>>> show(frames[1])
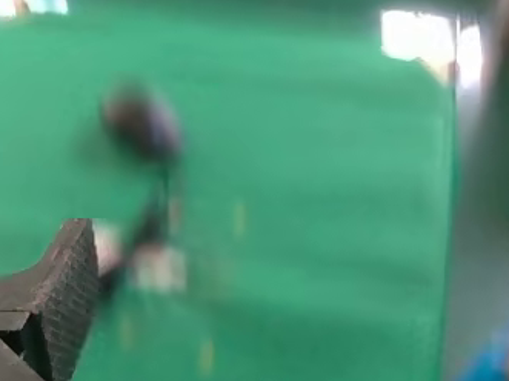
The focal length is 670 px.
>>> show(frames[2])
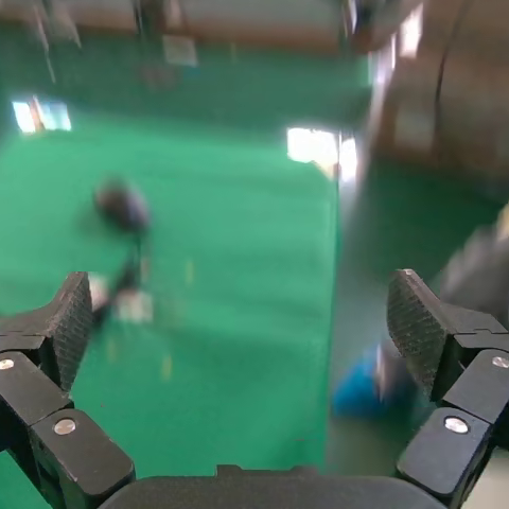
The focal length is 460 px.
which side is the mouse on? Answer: left
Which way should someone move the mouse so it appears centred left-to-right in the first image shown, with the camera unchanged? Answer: right
